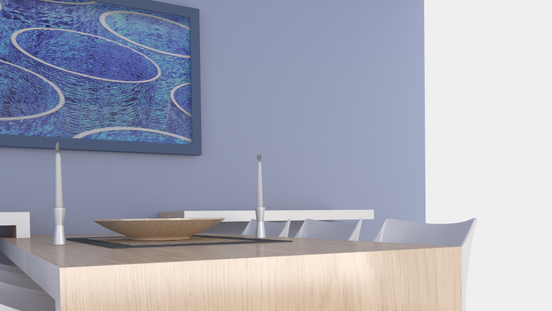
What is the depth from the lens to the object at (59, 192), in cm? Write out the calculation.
Edge pixels: (59, 143), (59, 244)
Real size parallel to the image plane ≈ 34.4 cm
Size in the image = 244 − 143 = 101 px
Focal length ≈ 570 px
Depth = focal length × real size / size in the image = 570 × 34.4 / 101 = 194.1 cm
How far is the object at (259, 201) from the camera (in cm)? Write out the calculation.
Edge pixels: (260, 153), (260, 238)
Real size parallel to the image plane ≈ 34.3 cm
Size in the image = 238 − 153 = 85 px
Depth = focal length × real size / size in the image = 570 × 34.3 / 85 = 230.0 cm
